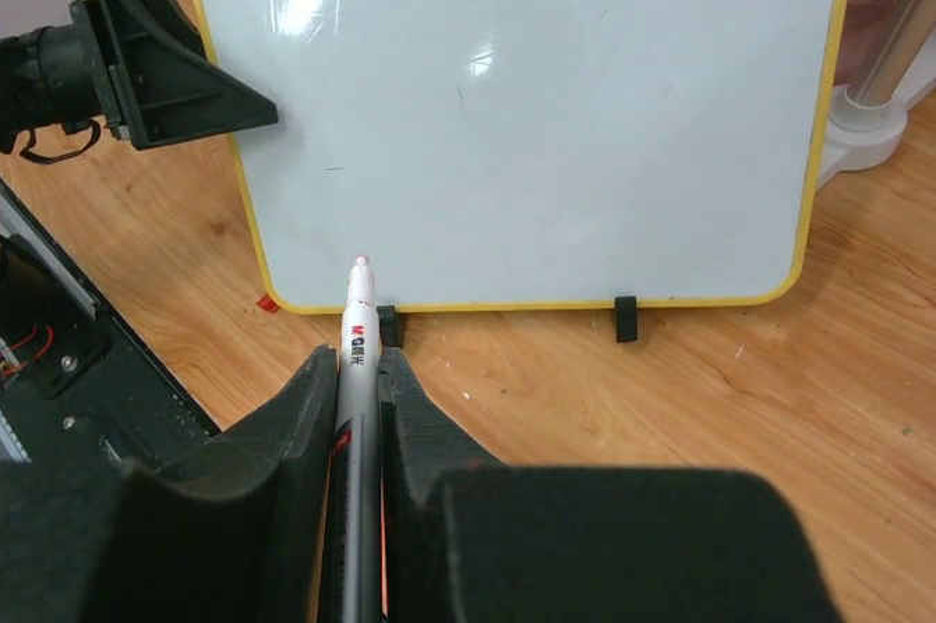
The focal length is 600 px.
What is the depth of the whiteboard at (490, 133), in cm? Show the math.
True size ≈ 34.5 cm
Edges: (242, 133), (822, 133)
Size in pixels = 822 - 242 = 580 px
Depth = focal length × true size / size in pixels = 600 × 34.5 / 580 = 35.7 cm
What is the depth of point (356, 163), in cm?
40.5
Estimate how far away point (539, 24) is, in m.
0.342
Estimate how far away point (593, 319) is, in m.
0.416
